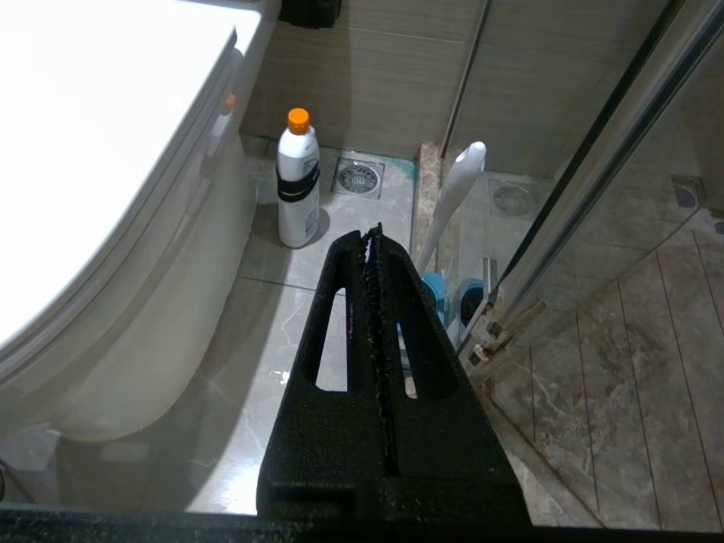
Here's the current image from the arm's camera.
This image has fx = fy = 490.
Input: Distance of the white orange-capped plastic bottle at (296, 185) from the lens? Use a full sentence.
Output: Along the camera's viewing axis, the white orange-capped plastic bottle at (296, 185) is 0.721 m out.
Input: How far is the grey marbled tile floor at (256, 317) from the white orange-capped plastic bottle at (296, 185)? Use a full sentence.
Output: The 3D distance between the grey marbled tile floor at (256, 317) and the white orange-capped plastic bottle at (296, 185) comes to 0.215 m.
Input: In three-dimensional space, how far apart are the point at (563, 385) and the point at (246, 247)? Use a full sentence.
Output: Going straight from the point at (563, 385) to the point at (246, 247) covers 0.533 m.
